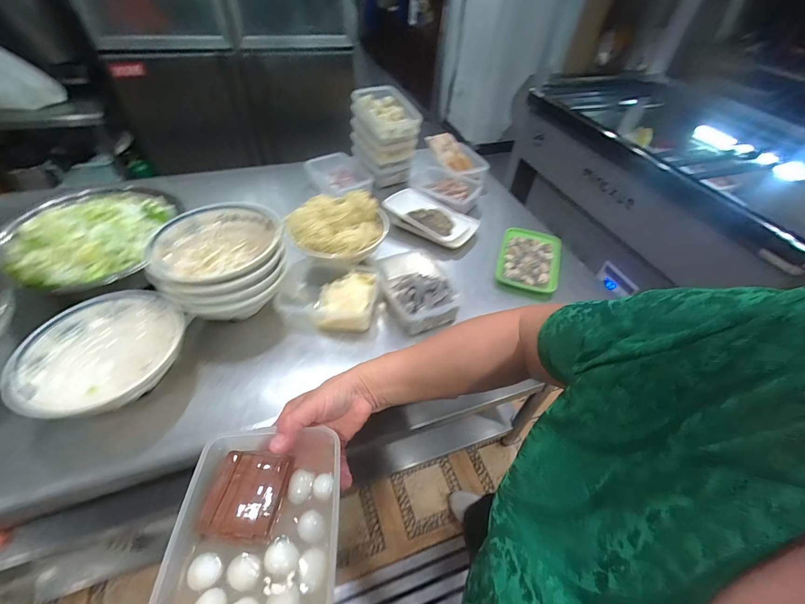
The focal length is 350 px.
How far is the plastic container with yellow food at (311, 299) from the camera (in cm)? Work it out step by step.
Edge pixels: (276, 295), (379, 295)
Real span: about 20.5 cm
Span in pixels = 379 - 276 = 103 px
Depth = focal length * real span / span in pixels = 350 * 20.5 / 103 = 69.7 cm
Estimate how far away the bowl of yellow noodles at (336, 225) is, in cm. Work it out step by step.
Edge pixels: (285, 225), (388, 225)
Real span: about 22.1 cm
Span in pixels = 388 - 285 = 103 px
Depth = focal length * real span / span in pixels = 350 * 22.1 / 103 = 75.1 cm
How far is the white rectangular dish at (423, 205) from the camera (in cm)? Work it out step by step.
Edge pixels: (385, 198), (470, 239)
Real span: about 24.2 cm
Span in pixels = sqrt((470 - 385)^2 + (239 - 198)^2) = 94 px
Depth = focal length * real span / span in pixels = 350 * 24.2 / 94 = 90.1 cm
